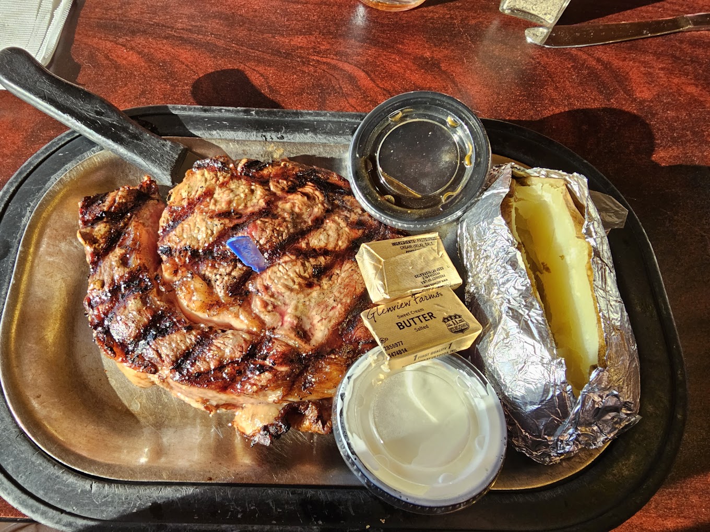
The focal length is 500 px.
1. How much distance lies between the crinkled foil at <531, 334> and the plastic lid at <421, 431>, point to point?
Around 60 mm.
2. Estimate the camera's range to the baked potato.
It's about 219 mm away.
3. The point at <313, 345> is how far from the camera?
About 211 mm from the camera.
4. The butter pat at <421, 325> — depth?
About 206 mm from the camera.
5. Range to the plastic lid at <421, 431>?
It's 204 mm away.
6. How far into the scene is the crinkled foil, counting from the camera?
That's 201 mm.
